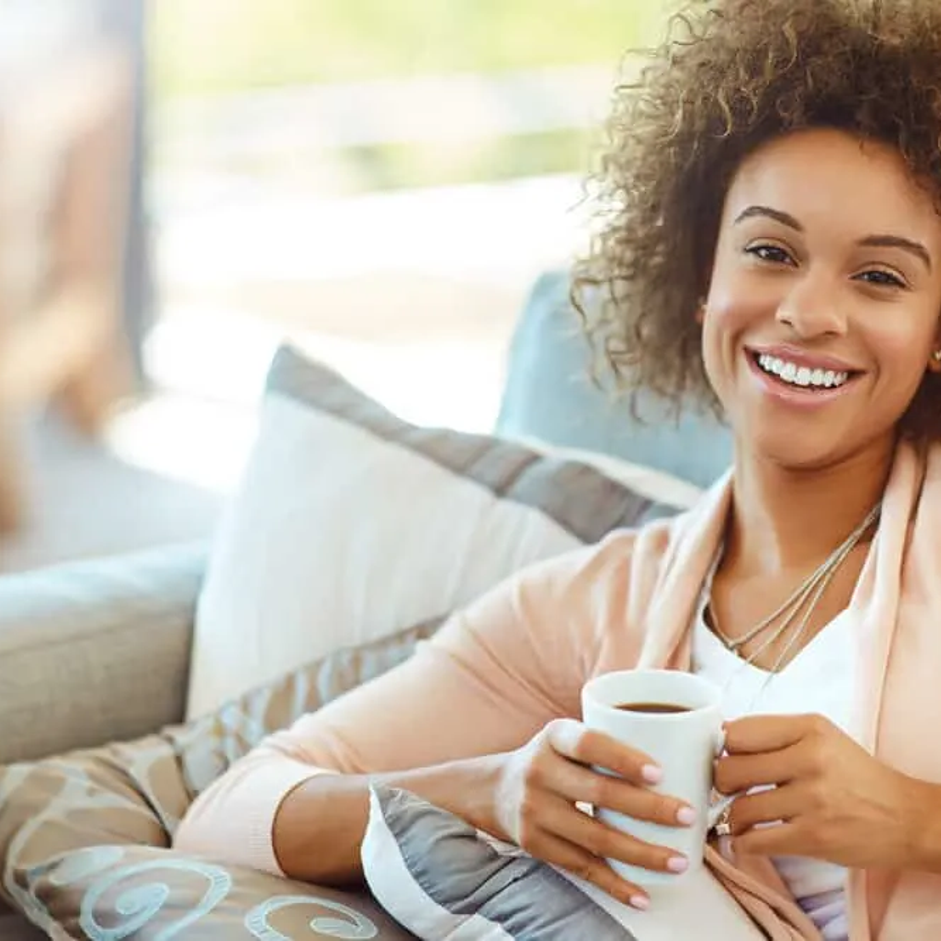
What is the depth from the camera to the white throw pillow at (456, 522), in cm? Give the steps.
Edge pixels: (272, 358), (692, 504)
Real size parallel to the image plane ≈ 27.9 cm
Size in pixels = √((692 - 272)² + (504 - 358)²) = 445 px
Focal length ≈ 3350 px
Depth = focal length · real size / size in pixels = 3350 · 27.9 / 445 = 210.0 cm
